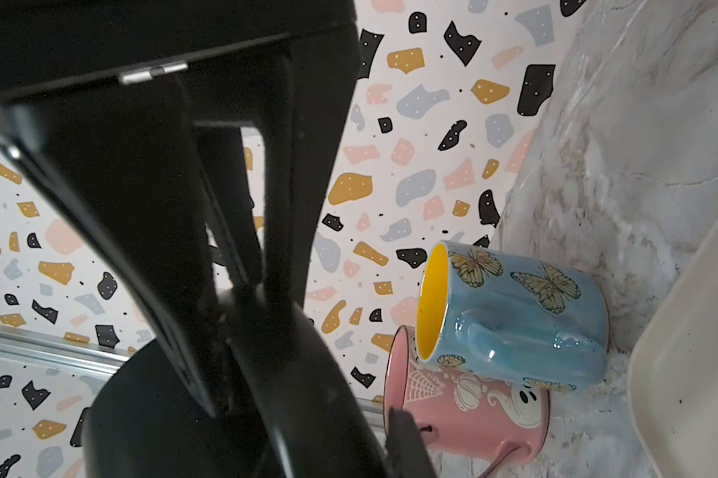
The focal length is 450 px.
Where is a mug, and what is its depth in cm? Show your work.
Pixel: (511, 320)
Edge pixels: (419, 298), (608, 339)
Apparent size = √((608 - 419)² + (339 - 298)²) = 193 px
Real size ≈ 13.6 cm
Depth = focal length · real size / apparent size = 450 · 13.6 / 193 = 31.7 cm
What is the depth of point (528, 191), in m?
0.47
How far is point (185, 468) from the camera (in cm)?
10.7
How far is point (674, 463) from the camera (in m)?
0.23
